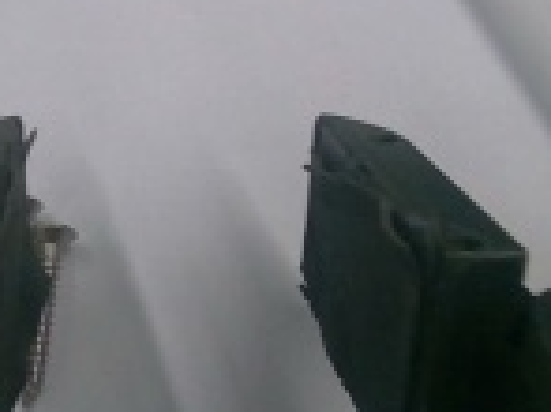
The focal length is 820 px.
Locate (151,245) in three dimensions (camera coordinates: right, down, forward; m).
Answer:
(-0.018, 0.006, 0.117)

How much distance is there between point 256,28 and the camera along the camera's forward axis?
13.7 centimetres

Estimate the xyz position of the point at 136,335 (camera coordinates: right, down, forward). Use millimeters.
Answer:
(-19, 18, 111)

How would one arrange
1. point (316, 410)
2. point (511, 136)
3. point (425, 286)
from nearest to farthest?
point (425, 286)
point (316, 410)
point (511, 136)

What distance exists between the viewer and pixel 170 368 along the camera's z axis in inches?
4.30

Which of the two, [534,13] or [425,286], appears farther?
[534,13]

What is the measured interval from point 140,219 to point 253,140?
0.071 ft

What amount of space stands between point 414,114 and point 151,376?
58mm

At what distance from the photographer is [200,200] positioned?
12.1 centimetres

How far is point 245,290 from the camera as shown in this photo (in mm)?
116

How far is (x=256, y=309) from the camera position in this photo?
11.5 cm

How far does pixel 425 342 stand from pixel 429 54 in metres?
0.08

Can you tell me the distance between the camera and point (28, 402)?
0.10 m

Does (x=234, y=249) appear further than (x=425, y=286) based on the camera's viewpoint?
Yes

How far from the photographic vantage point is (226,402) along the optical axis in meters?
0.11

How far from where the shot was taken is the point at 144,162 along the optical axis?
4.85 inches
